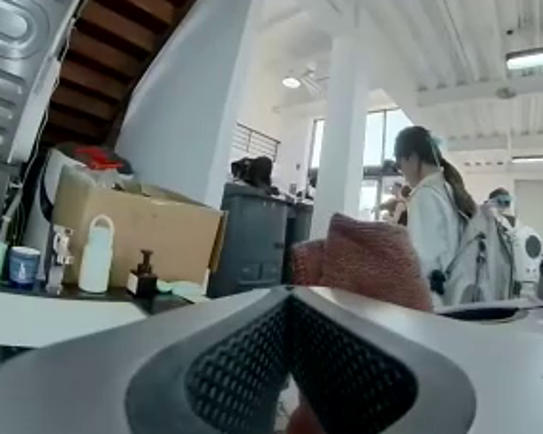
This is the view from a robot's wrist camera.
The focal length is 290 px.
Between pixel column 350, row 322 and pixel column 385, row 10, the nearer to the camera turns out to be pixel column 350, row 322.
Along the camera's viewing axis, pixel column 419, row 60 is 2.5 metres out.
Along the camera's viewing axis, pixel column 496, row 125 is 3.6 metres out.
Measured in 3D, the distance from pixel column 345, row 276 to pixel column 496, row 125 is 5.0 metres.
